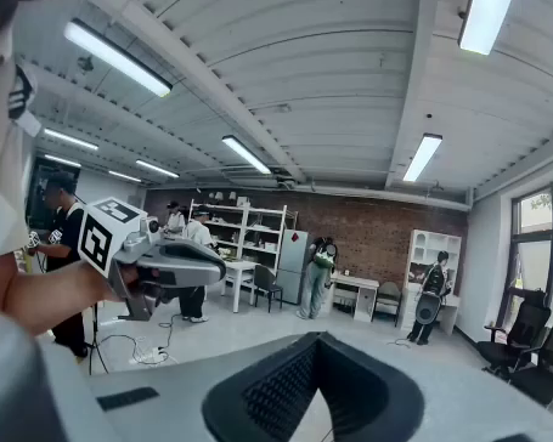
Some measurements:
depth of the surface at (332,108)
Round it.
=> about 2.0 m
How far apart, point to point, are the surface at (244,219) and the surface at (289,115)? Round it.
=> about 2.6 m
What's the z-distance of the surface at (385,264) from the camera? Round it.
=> about 3.4 m
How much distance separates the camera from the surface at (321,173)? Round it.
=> about 4.1 m
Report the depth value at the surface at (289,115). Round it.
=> about 2.4 m
